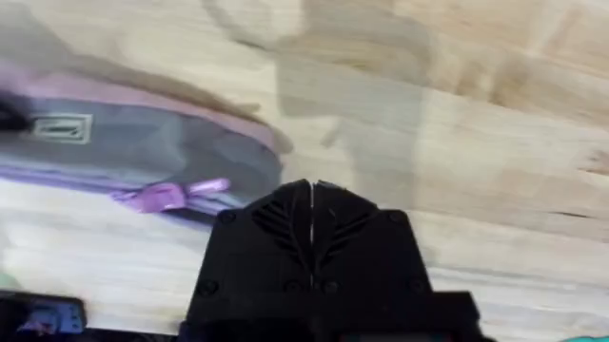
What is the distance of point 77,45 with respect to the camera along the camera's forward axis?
0.27 m

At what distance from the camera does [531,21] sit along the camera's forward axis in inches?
10.63

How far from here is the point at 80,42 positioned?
26.9 centimetres

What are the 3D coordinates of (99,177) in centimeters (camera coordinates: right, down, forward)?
(-14.2, 0.8, 23.7)

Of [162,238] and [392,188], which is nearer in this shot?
[392,188]

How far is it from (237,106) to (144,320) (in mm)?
376

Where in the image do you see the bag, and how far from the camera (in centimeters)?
(133, 142), 25.3 centimeters

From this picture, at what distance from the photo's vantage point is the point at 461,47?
0.28 metres

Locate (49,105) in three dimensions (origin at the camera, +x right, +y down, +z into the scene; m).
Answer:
(-0.193, -0.045, 0.260)

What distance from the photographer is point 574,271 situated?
46.1 cm

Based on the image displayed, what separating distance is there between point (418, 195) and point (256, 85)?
205 mm

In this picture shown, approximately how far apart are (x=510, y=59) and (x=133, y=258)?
0.45 m

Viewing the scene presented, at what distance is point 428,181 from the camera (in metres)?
0.36

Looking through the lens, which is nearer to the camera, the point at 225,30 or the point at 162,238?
the point at 225,30

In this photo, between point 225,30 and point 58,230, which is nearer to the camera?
point 225,30

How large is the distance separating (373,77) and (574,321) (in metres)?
0.53

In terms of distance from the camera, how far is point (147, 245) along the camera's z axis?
1.330 feet

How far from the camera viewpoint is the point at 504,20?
0.27 metres
